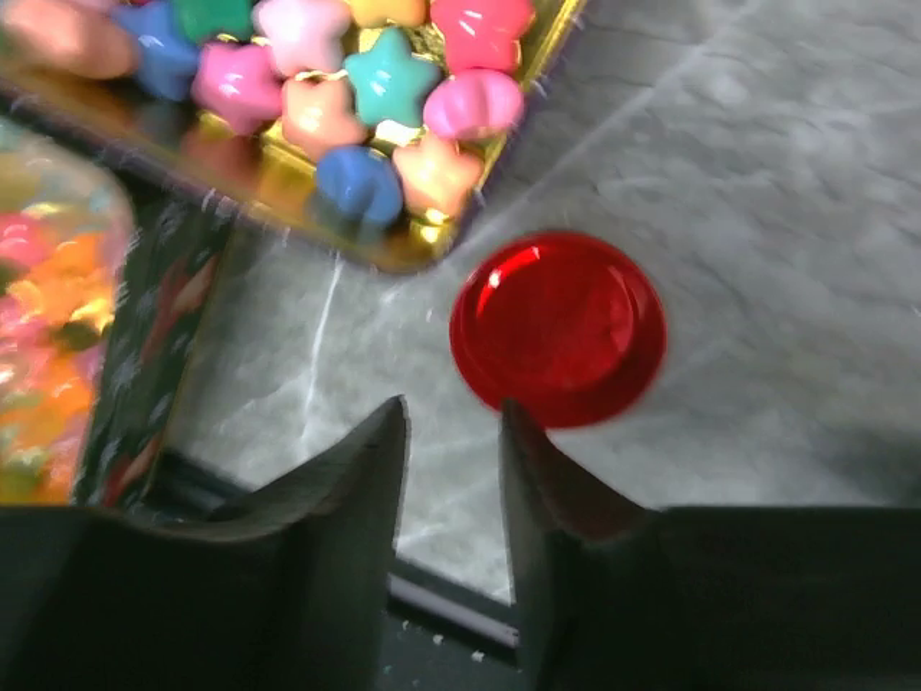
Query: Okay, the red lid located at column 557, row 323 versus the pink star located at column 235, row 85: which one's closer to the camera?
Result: The pink star.
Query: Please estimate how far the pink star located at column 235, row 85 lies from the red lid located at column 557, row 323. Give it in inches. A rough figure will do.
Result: Approx. 4 in.
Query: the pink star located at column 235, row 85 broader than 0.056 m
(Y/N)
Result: N.
